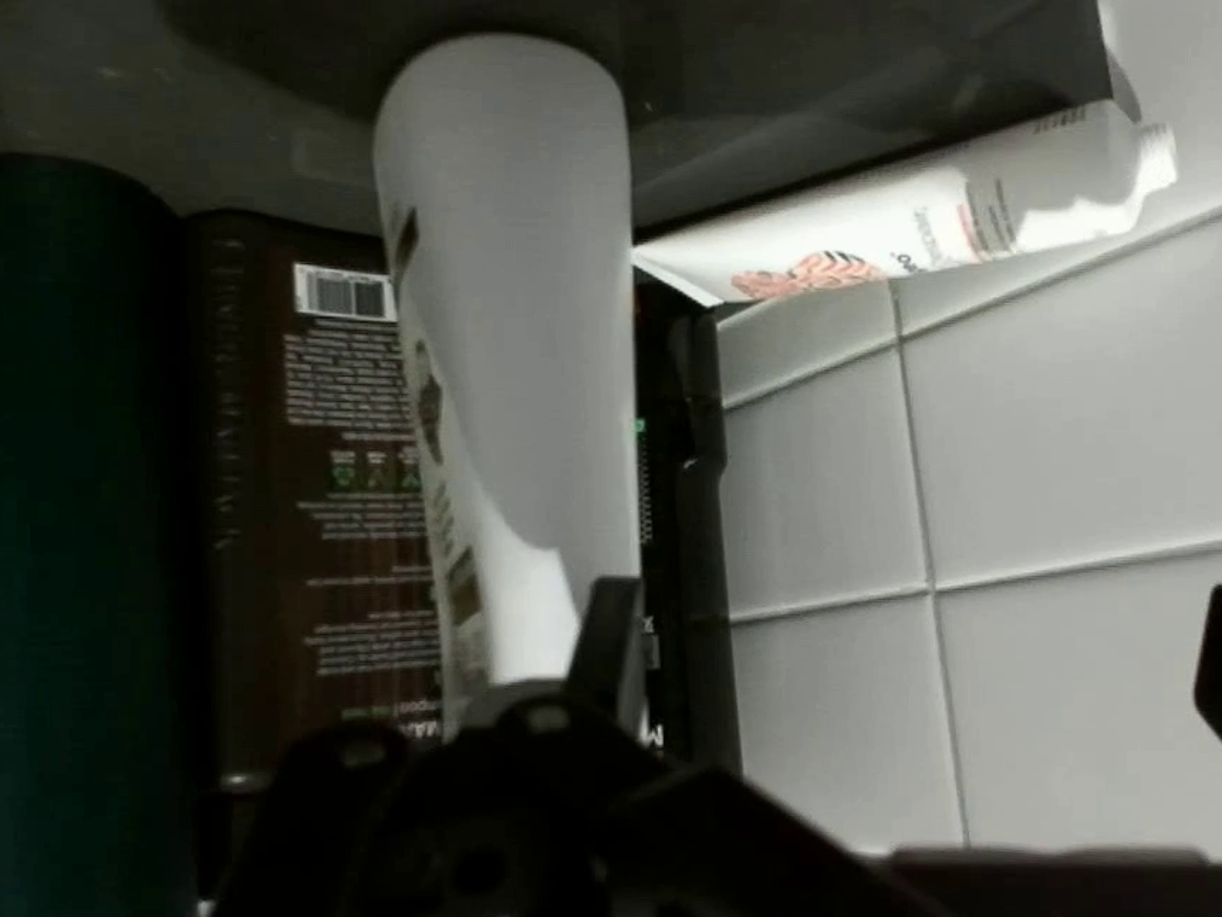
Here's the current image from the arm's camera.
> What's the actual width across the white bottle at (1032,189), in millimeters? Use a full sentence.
The real width of the white bottle at (1032,189) is roughly 26 millimeters.
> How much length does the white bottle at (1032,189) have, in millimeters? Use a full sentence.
In real life, the white bottle at (1032,189) is about 130 millimeters long.
